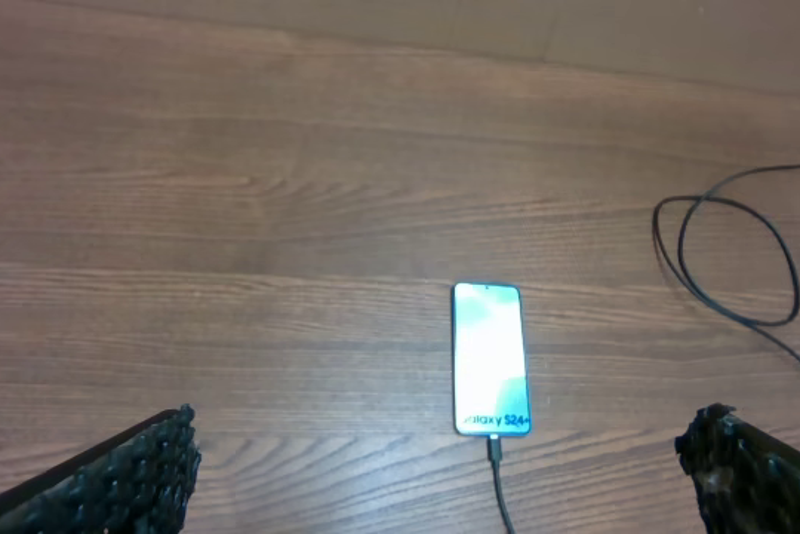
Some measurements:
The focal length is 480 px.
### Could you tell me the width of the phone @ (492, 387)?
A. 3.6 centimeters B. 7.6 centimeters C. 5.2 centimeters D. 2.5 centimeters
B

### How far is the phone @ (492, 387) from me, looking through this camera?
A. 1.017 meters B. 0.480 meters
B

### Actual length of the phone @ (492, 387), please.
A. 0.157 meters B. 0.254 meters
A

